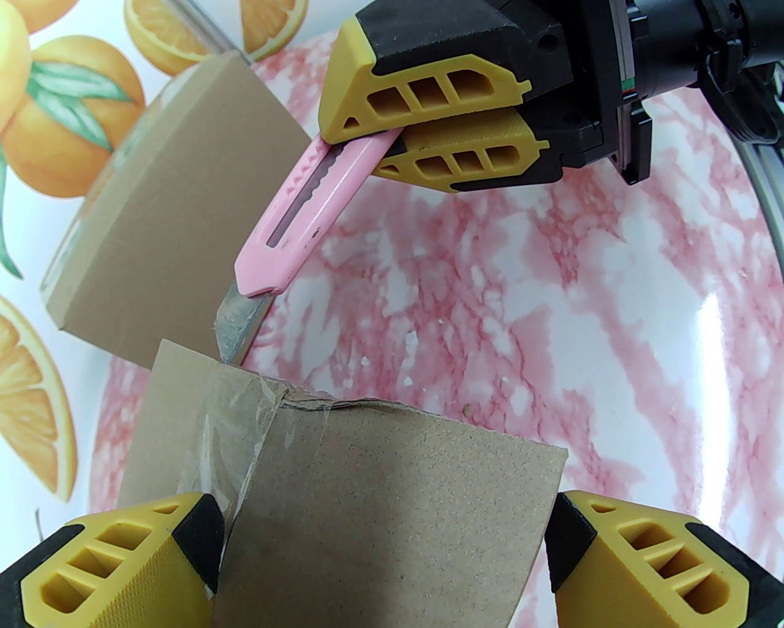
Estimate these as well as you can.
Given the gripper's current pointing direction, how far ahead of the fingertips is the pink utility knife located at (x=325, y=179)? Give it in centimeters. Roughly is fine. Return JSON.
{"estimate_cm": 6}
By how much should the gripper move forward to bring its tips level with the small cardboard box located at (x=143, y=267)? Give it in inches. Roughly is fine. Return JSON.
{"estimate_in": 7}
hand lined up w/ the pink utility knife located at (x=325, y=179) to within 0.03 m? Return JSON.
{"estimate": false}
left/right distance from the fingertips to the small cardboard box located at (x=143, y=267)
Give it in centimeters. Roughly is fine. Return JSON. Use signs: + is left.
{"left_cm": 15}
